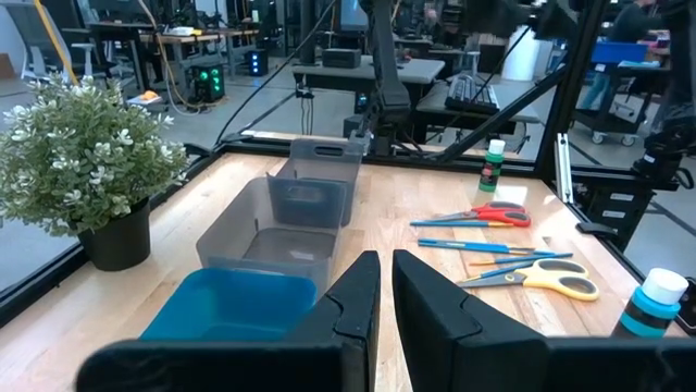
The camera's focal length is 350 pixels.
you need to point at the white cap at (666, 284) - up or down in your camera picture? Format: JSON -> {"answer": "down"}
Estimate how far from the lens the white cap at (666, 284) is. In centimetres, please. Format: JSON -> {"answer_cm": 31.1}
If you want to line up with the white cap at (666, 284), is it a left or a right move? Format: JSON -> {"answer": "right"}
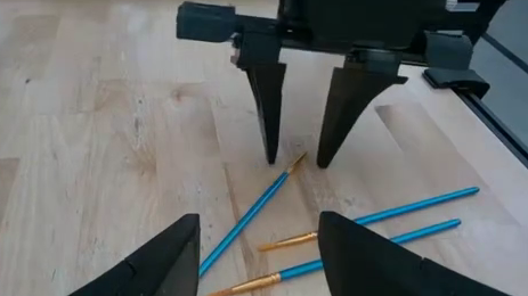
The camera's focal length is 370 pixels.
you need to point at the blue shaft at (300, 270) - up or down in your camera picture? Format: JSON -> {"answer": "down"}
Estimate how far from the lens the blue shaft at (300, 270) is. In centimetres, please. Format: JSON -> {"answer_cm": 20.8}
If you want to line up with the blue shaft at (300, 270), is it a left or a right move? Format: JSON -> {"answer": "right"}
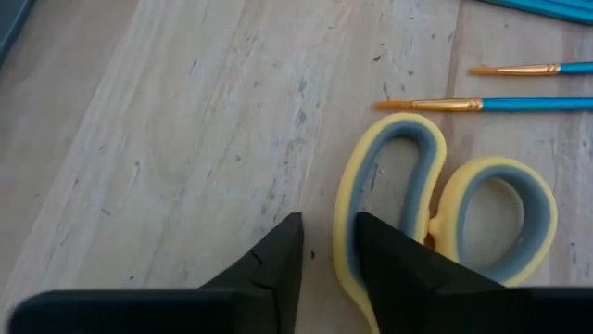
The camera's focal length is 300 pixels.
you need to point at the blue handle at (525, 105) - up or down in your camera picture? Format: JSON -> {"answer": "up"}
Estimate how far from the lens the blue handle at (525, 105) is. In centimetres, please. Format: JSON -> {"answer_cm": 9.4}
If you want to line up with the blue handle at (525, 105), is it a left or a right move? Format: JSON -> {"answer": "right"}
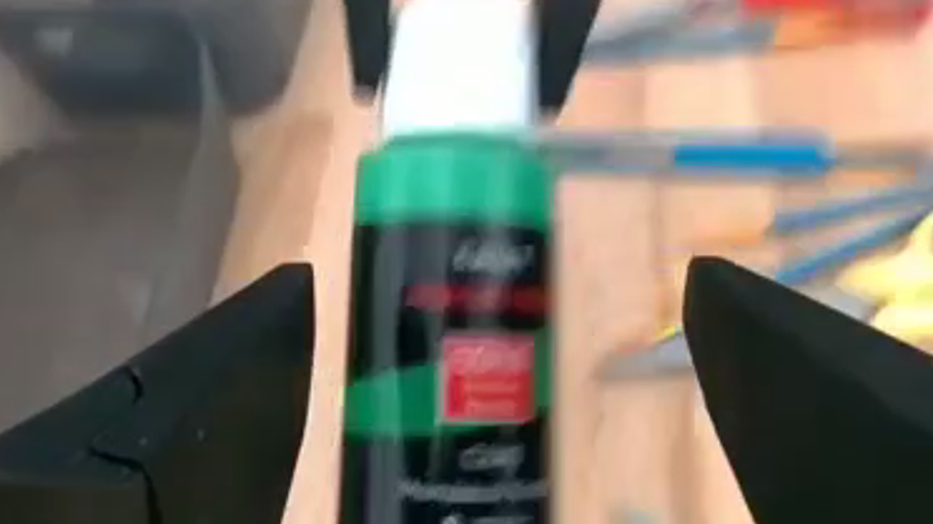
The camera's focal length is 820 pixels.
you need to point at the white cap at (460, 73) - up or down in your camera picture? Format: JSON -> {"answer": "up"}
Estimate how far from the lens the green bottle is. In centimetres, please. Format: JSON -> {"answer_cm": 11.0}
